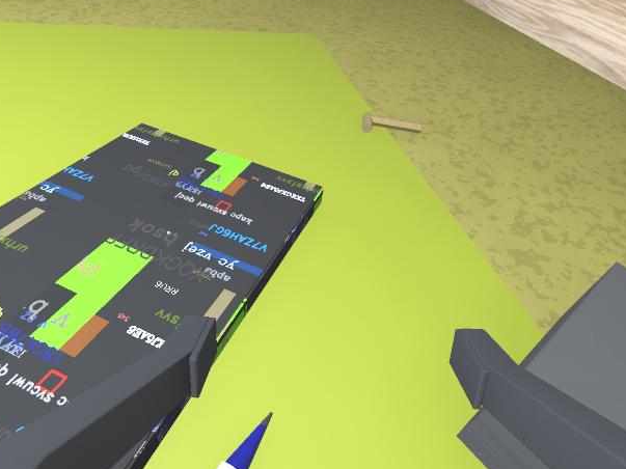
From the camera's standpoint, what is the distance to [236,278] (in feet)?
0.53

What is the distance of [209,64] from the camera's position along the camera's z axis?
1.125 ft

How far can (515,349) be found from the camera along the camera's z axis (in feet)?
0.55

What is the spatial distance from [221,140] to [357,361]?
17.4cm

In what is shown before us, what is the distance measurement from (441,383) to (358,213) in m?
0.10

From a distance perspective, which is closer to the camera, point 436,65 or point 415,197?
point 415,197

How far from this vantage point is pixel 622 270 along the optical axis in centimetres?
15.1

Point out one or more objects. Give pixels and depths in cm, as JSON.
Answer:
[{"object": "hex key", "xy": [389, 123], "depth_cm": 29.3}, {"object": "block", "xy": [582, 368], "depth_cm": 11.7}, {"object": "book", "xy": [125, 270], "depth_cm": 15.9}]

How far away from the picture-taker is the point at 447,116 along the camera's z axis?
0.33 m

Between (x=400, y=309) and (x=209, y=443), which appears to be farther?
(x=400, y=309)

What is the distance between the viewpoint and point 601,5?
17.49 inches

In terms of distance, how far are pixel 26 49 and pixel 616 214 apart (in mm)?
470

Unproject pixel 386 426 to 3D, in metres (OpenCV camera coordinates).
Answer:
(0.027, 0.069, 0.137)

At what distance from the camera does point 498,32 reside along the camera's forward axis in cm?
53.9

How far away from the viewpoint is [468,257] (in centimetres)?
20.4

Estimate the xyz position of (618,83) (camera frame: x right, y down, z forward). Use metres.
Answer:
(0.353, -0.175, 0.436)

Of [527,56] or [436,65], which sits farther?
[527,56]

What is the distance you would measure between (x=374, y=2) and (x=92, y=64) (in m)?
0.44
